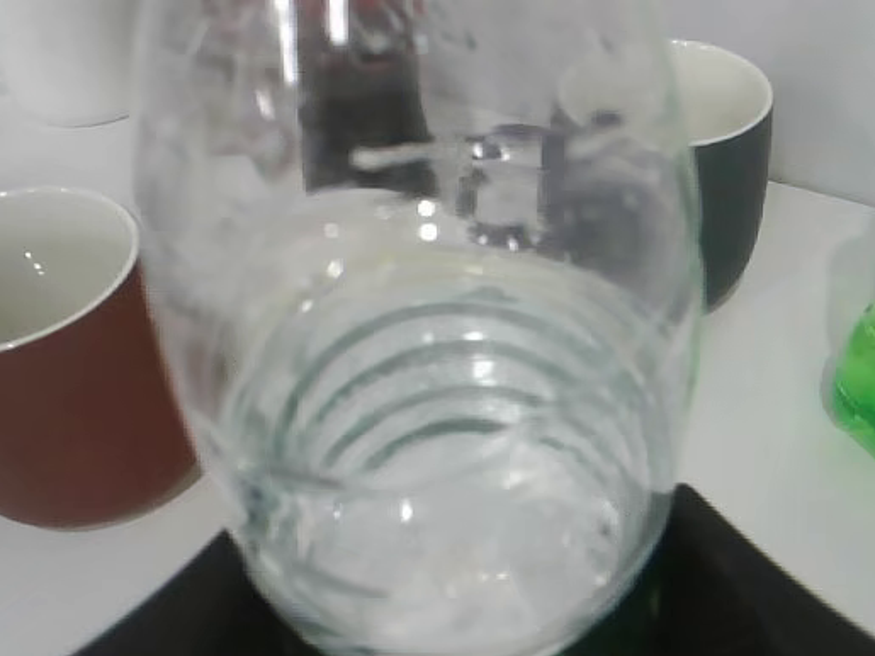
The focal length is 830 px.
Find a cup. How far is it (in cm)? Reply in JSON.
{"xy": [62, 432], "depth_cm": 21.1}
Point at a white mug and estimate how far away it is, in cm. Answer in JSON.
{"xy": [62, 51], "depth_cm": 39.6}
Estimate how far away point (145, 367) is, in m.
0.225
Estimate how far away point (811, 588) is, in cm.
22.6
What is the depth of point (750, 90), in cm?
30.0
